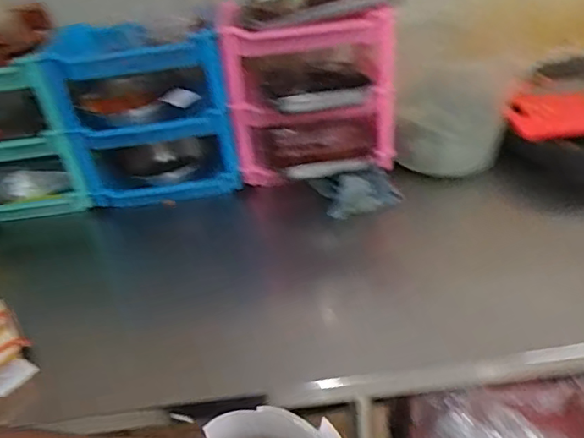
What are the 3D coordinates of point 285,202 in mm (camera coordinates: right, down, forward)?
(-12, -32, 1062)

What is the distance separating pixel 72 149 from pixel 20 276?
267 mm

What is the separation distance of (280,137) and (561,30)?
0.610 metres

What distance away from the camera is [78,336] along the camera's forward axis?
3.408ft

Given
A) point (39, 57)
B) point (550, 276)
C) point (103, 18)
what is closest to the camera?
point (39, 57)

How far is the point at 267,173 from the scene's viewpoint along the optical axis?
1.037 meters

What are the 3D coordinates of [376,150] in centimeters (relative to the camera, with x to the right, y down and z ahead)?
(16.2, -13.1, 103.8)

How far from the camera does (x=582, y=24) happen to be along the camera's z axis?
1.085m

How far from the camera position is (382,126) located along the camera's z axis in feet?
3.310

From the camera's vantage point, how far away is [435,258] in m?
1.057

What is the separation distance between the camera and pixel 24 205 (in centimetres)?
103.6

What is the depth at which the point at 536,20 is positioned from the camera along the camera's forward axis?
1.074 meters

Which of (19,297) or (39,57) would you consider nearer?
(39,57)

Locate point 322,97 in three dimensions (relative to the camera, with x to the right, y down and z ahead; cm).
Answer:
(4.9, -19.7, 87.6)

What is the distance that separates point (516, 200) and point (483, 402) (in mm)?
375

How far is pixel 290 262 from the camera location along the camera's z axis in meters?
1.085

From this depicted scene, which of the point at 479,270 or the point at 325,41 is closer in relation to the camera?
the point at 325,41

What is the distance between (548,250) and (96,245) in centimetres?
86.9

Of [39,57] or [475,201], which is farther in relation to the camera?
[475,201]

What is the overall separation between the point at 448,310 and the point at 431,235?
0.489 ft

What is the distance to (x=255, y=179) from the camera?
40.99 inches

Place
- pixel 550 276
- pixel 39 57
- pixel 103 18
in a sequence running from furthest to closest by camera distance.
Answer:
pixel 103 18
pixel 550 276
pixel 39 57

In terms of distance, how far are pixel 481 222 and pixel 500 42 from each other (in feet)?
1.232
